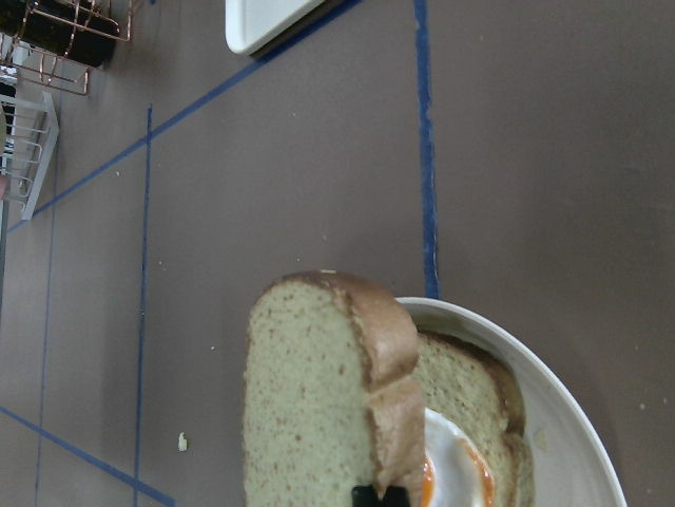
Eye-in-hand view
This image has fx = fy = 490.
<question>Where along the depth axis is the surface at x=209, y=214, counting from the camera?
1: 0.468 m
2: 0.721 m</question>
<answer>1</answer>
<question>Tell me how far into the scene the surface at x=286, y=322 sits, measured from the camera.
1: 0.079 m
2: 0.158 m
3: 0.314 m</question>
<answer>2</answer>
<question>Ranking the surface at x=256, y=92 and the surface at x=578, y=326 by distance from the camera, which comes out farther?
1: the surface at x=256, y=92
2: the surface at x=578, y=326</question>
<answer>1</answer>
